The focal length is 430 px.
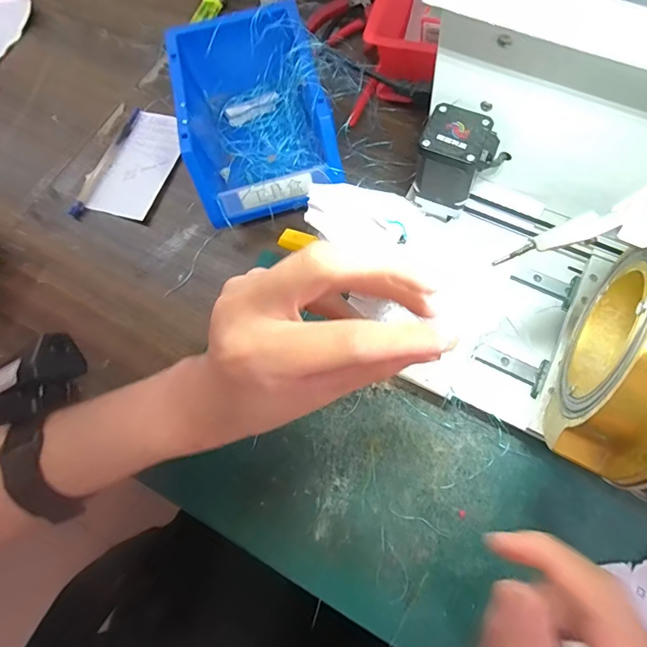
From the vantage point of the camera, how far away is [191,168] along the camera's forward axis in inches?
14.07

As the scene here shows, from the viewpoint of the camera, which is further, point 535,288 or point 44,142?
point 44,142

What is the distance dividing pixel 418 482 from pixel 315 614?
7.30 inches

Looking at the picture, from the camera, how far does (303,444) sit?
1.126ft

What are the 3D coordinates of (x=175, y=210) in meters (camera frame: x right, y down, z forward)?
(-0.140, -0.110, 0.423)

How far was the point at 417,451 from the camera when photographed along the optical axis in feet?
1.09

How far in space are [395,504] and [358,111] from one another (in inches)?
14.07

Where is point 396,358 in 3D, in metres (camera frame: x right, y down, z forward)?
(0.034, 0.015, 0.194)

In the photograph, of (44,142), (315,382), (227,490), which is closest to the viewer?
(315,382)

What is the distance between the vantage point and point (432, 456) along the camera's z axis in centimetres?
32.8

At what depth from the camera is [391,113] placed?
420 millimetres

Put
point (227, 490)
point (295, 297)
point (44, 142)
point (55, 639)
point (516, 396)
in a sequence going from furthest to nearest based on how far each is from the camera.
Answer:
point (44, 142) > point (55, 639) > point (227, 490) > point (516, 396) > point (295, 297)

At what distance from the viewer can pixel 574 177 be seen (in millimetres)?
288

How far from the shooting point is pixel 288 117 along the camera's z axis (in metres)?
0.41

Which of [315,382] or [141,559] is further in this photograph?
[141,559]

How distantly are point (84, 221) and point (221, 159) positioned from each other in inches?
5.66

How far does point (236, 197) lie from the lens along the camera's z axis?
1.206 ft

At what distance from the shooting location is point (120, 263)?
0.41 m

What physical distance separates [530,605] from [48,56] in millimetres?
687

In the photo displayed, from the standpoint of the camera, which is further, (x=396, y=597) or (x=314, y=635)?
(x=314, y=635)

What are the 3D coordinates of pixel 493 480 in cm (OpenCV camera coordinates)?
(12.5, 11.2, 31.8)

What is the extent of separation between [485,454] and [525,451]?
1.15 inches

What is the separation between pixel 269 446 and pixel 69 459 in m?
0.13
